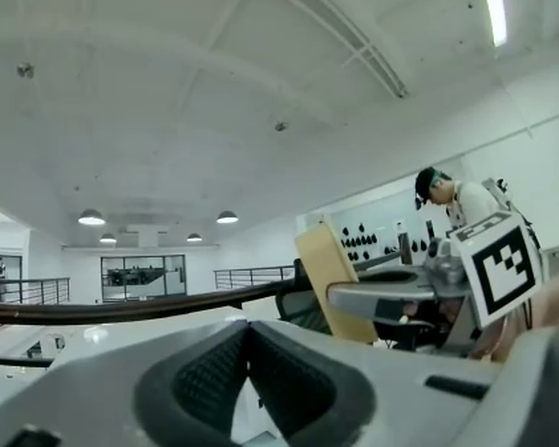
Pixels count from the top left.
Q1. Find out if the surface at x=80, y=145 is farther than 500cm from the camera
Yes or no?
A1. no

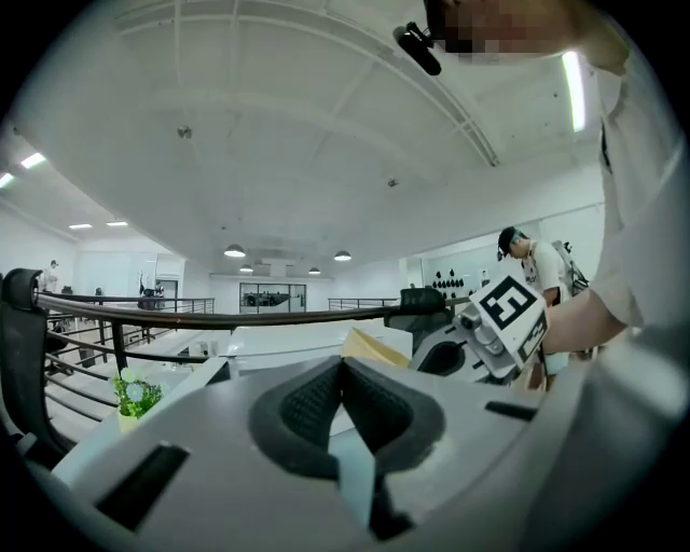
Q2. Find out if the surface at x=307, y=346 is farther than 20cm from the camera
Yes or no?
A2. yes

